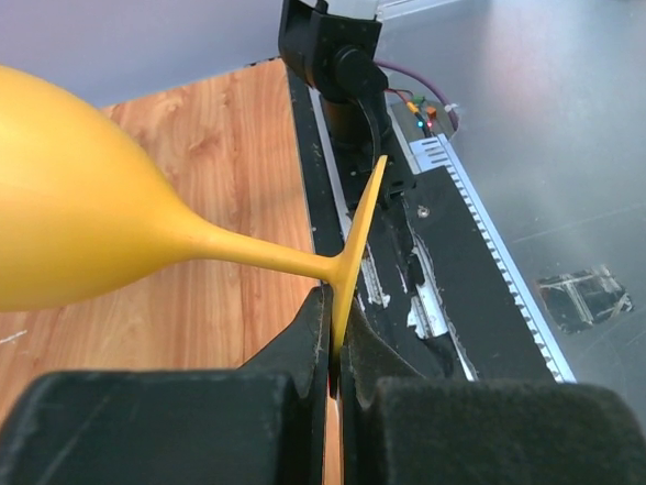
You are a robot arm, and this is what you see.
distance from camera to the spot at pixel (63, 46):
647 mm
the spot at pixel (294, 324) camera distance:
108 mm
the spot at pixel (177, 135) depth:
558 mm
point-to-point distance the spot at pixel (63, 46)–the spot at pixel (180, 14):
182 mm
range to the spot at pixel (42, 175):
112 mm
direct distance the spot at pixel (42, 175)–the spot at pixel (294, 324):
76 mm
